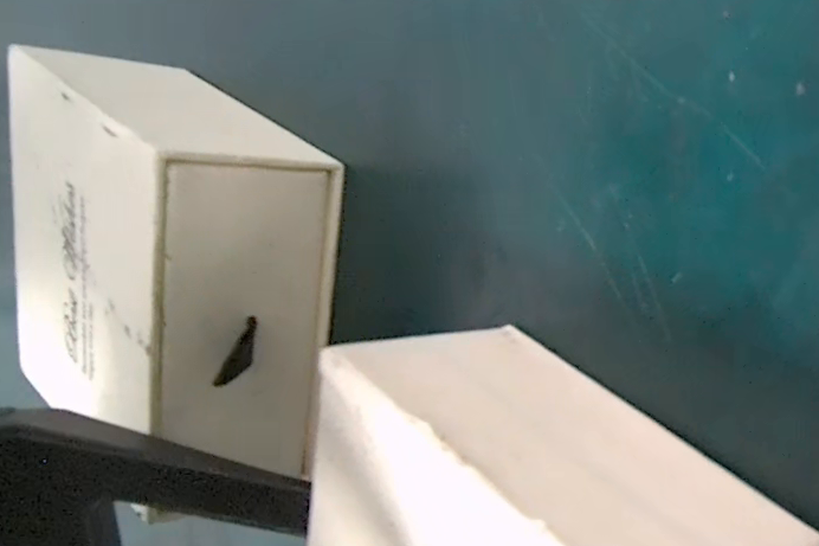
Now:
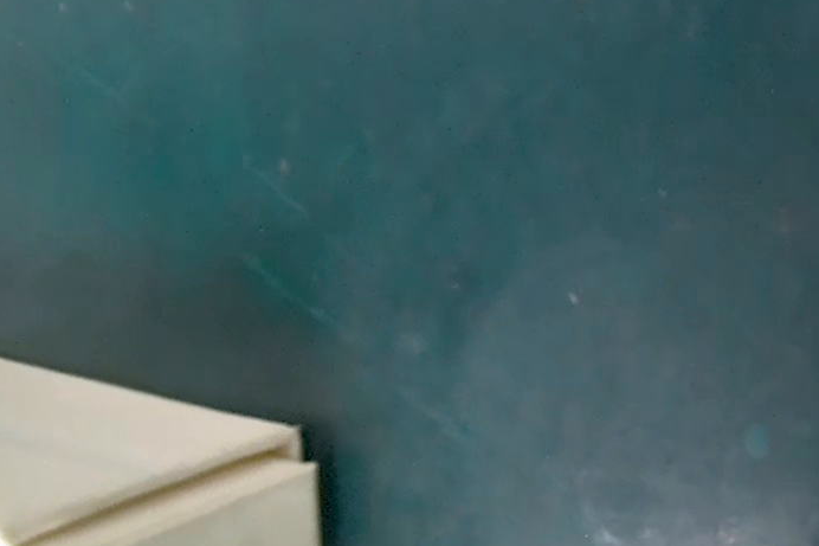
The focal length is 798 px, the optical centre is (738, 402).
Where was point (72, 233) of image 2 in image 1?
[675, 270]
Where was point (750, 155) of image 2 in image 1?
out of view
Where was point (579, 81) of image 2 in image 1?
out of view
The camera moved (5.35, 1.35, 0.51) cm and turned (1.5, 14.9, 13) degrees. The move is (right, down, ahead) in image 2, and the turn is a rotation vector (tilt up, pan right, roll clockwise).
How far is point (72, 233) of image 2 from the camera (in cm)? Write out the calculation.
Same point in image 1: (675, 270)
Lens distortion: small, but non-square pixels can throw off triangulation
Depth by eye ≈ 12.1 cm
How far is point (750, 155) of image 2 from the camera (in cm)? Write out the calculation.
Same point in image 1: out of view, so can't triangulate
Depth by eye ≈ 8.9 cm
